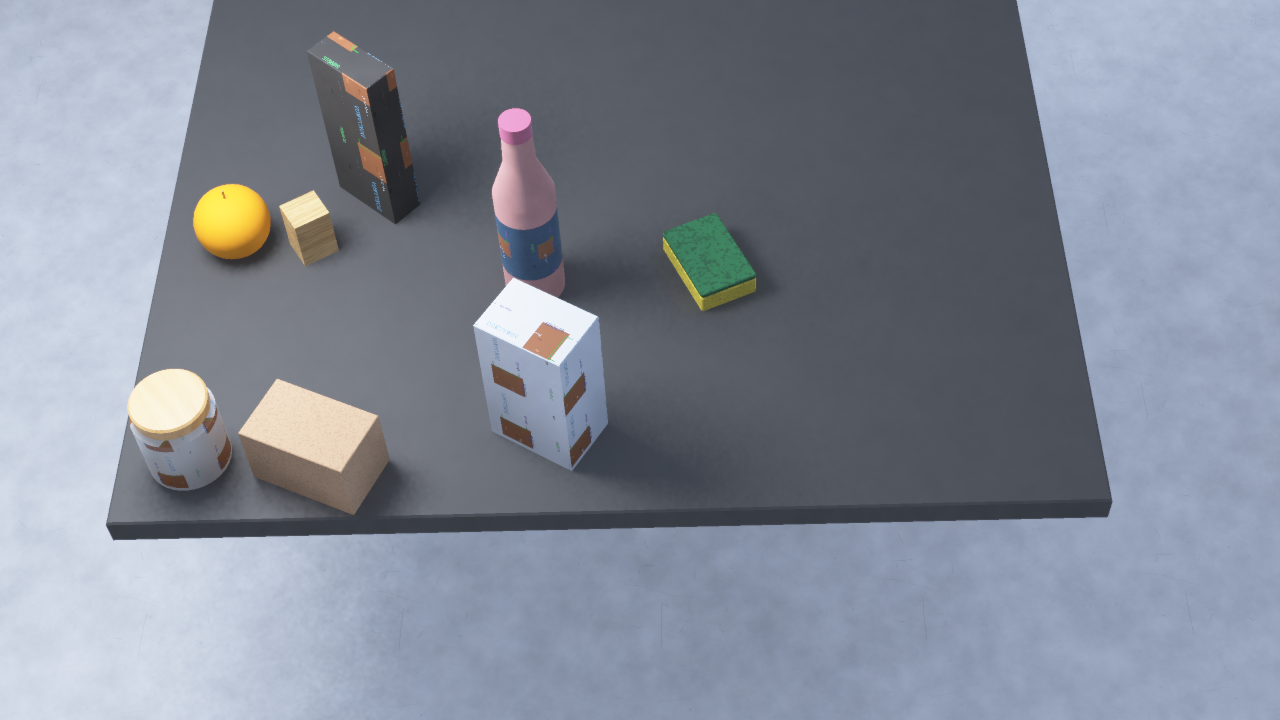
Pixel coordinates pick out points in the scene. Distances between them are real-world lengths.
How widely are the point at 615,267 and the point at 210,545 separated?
880mm

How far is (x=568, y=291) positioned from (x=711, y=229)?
157mm

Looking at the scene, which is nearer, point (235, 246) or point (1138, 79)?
point (235, 246)

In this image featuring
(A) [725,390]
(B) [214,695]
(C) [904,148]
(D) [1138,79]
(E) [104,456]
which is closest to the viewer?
(A) [725,390]

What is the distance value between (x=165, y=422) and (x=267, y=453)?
0.09 m

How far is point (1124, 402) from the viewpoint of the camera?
2531 millimetres

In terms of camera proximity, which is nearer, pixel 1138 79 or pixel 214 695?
pixel 214 695

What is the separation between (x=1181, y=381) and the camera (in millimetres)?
2549

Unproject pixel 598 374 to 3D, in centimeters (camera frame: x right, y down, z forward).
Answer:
(-3.8, 1.3, 165.9)

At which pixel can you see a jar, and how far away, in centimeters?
[179, 429], 163.0 centimeters

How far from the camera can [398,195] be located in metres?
1.87

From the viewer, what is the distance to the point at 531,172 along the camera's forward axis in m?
1.69

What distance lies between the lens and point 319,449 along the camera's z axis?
1639 mm

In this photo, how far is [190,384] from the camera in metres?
1.66

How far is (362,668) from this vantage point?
2.32 metres

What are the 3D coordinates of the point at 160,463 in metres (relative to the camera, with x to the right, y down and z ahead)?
(-0.437, 0.094, 1.664)

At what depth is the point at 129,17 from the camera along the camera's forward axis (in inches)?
121.79

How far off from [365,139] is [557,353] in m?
0.38
